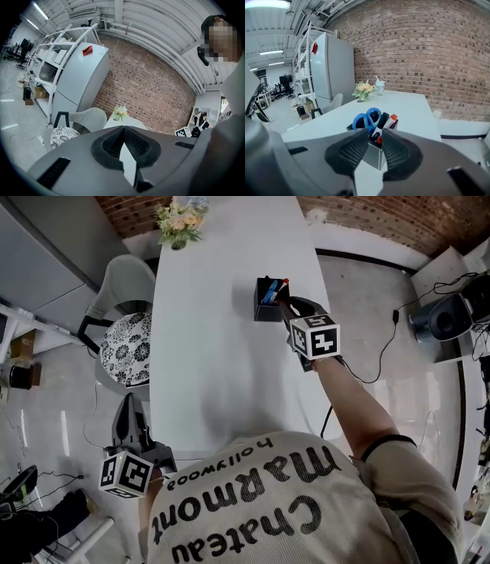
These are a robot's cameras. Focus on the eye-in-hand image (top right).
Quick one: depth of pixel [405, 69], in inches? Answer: About 32.2 inches
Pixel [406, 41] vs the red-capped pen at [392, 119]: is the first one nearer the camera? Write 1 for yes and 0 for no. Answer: 0
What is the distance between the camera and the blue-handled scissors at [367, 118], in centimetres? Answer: About 14.9 centimetres
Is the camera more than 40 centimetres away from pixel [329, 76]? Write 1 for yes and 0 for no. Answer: 1
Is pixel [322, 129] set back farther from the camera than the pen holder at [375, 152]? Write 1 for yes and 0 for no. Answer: 1
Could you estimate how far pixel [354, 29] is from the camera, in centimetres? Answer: About 98.2 centimetres
